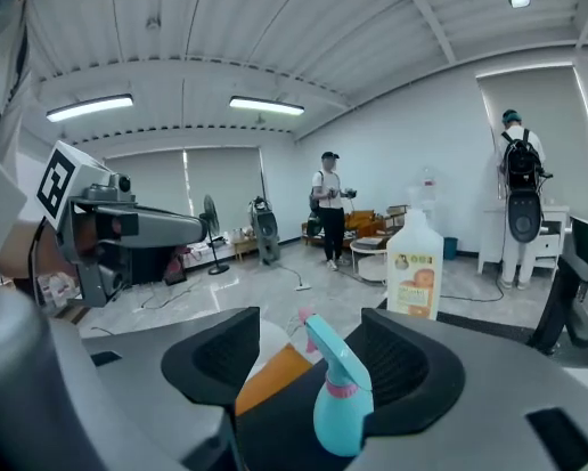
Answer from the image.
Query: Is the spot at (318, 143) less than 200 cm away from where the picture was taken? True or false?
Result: False
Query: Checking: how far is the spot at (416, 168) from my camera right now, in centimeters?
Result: 203.8 cm
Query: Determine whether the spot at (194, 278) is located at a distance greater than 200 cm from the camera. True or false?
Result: True
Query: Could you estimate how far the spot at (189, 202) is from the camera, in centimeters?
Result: 320.1 cm
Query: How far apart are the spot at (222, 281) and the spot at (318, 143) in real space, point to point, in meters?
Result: 3.326 m
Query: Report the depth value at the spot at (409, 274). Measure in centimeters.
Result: 24.2 cm
